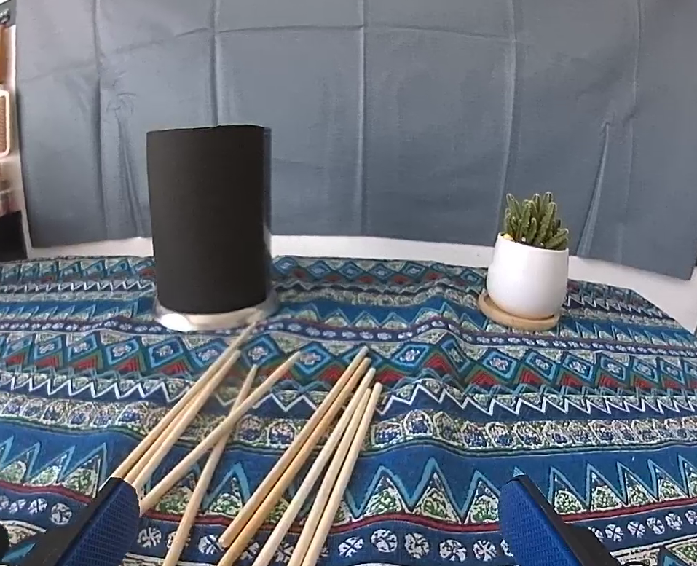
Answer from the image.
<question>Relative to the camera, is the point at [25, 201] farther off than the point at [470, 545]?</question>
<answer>Yes.</answer>
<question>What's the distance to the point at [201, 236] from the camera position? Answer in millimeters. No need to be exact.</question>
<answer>338</answer>
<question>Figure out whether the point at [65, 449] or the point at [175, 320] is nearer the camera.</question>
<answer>point at [65, 449]</answer>
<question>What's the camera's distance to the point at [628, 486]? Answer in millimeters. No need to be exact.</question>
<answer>193</answer>
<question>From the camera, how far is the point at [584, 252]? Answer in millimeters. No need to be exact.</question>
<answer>634</answer>
